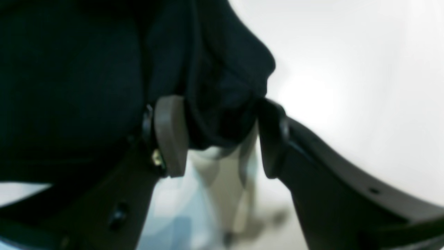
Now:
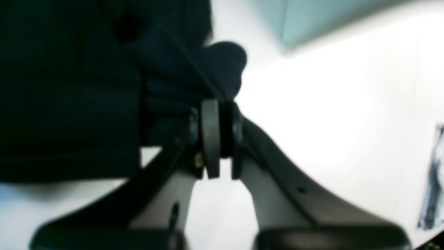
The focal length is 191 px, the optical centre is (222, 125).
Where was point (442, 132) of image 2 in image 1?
out of view
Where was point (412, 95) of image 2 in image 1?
out of view
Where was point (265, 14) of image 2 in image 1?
out of view
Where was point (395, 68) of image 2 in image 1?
out of view
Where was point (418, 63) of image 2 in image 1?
out of view
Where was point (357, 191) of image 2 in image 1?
out of view
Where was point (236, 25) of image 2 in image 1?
out of view
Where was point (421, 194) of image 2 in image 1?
out of view
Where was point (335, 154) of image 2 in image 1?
out of view
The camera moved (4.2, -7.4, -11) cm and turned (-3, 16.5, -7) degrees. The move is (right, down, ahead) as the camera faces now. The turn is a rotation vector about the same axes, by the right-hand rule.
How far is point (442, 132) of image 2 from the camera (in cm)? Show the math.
Same point in image 1: out of view, so can't triangulate
Depth ≈ 38.9 cm
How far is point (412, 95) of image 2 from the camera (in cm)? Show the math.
Same point in image 1: out of view, so can't triangulate
Depth ≈ 34.6 cm
